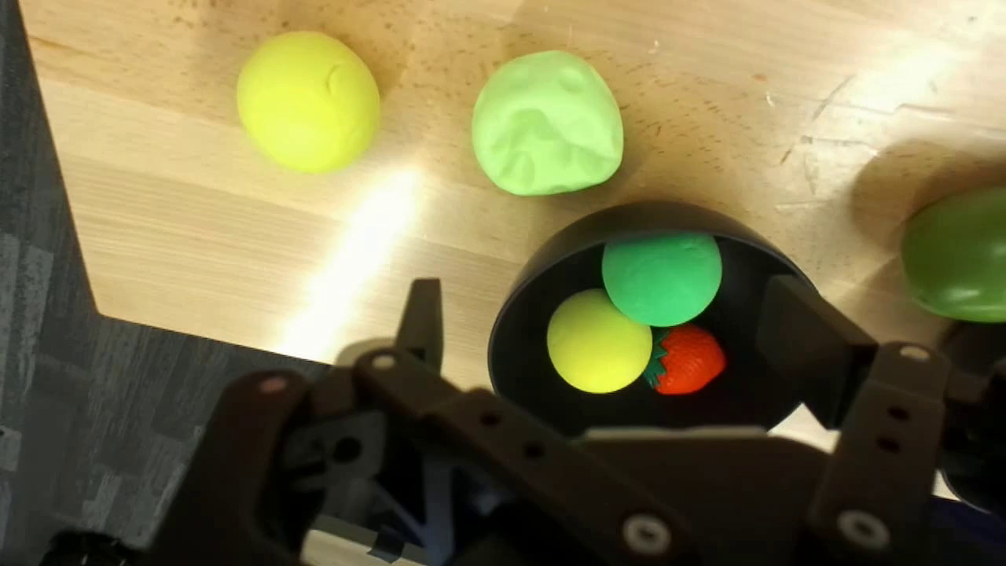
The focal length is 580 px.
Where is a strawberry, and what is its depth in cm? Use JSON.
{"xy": [690, 360], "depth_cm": 32.2}
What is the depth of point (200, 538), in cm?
7.2
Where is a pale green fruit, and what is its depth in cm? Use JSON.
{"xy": [548, 124], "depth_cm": 23.6}
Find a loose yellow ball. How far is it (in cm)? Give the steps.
Position in the image: (309, 102)
Opposite edges: (264, 153), (352, 51)
Size in pixels = sqrt((352 - 264)^2 + (153 - 51)^2) = 135 px
Actual size: about 5.8 cm
Depth = focal length * actual size / size in pixels = 580 * 5.8 / 135 = 24.9 cm
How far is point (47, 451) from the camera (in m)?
1.73
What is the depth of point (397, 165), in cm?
30.5
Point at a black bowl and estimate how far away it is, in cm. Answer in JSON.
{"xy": [521, 350], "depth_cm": 32.4}
